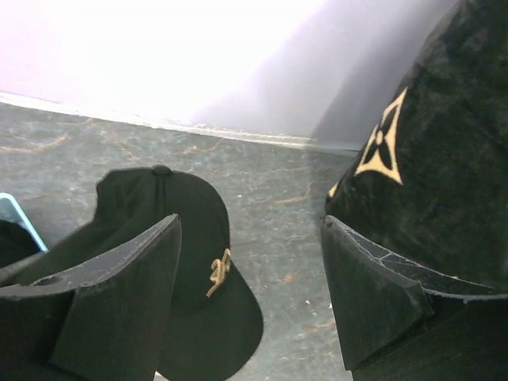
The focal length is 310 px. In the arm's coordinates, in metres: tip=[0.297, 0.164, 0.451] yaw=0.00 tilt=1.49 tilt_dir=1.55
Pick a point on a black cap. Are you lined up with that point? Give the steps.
Black cap: at (214, 331)
Where the gripper would land if it went straight down: (214, 319)
Error right in the image ~ 0.001 m
Error up in the image ~ -0.011 m
Image right, in the arm's axes = (cos(yaw), sin(yaw)) = (cos(0.00), sin(0.00)) = (1.000, 0.000)
Image up, in the arm's axes = (-sin(yaw), cos(yaw)) = (0.000, 1.000)
Move = error right * image right + error up * image up = 0.001 * (1.000, 0.000) + (-0.011) * (0.000, 1.000) = (0.001, -0.011) m
Goal = tip + move = (0.297, 0.164) + (0.001, -0.011) = (0.298, 0.153) m
Length of the move = sqrt(0.001**2 + (-0.011)**2) = 0.011 m
Lined up (within 0.02 m)? 0.011 < 0.02, so yes
